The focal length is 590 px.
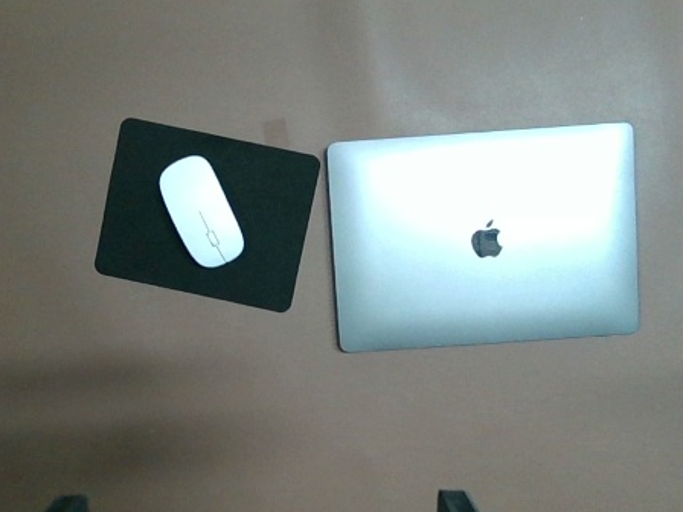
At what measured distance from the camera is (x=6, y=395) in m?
0.596

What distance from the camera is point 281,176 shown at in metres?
0.599

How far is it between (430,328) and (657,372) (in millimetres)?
240

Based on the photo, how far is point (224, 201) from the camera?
579mm

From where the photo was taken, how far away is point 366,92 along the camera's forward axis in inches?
23.66

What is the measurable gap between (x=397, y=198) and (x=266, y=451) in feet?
0.967

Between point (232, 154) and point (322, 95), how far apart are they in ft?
0.355

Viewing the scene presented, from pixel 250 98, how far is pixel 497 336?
0.346 meters

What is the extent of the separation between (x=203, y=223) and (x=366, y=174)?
0.168 m

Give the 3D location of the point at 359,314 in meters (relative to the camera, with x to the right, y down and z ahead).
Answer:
(0.017, 0.060, 0.601)

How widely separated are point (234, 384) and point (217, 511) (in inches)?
5.46

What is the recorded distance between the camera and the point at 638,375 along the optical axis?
0.619m

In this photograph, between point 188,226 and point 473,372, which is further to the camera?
point 473,372

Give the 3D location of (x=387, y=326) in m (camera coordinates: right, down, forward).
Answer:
(0.046, 0.072, 0.602)

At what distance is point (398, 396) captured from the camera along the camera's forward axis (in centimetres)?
61.1

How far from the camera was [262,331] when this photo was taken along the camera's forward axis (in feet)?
1.982

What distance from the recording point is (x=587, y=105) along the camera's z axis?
609 millimetres

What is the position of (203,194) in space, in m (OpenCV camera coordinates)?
(-0.136, -0.060, 0.576)

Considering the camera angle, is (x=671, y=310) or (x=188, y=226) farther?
(x=671, y=310)

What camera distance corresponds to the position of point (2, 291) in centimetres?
59.3
